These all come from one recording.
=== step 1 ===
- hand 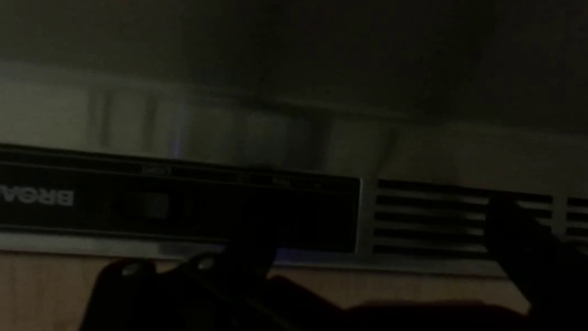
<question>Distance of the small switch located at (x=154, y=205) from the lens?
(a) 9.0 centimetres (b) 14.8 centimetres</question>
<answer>b</answer>
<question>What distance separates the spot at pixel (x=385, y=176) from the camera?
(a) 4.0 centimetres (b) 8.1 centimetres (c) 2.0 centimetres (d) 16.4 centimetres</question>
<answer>d</answer>
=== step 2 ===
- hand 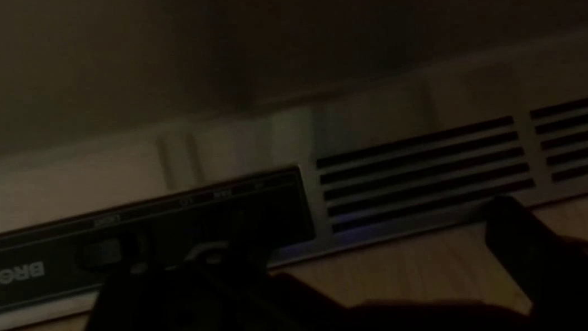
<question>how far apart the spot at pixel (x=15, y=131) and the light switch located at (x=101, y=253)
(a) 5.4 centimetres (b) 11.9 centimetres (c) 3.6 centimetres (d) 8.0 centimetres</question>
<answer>a</answer>
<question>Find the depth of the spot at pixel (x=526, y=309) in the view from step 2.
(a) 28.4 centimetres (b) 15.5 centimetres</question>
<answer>b</answer>
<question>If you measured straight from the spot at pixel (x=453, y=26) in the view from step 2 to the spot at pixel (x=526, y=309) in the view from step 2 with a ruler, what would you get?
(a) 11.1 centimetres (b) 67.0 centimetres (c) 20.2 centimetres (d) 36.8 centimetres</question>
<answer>a</answer>
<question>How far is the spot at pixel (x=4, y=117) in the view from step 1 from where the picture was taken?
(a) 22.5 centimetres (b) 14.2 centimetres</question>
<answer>b</answer>
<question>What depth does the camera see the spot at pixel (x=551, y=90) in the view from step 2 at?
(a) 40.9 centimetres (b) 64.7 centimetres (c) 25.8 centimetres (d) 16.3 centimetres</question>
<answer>d</answer>
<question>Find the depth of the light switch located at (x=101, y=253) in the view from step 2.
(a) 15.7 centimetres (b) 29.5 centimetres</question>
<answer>a</answer>
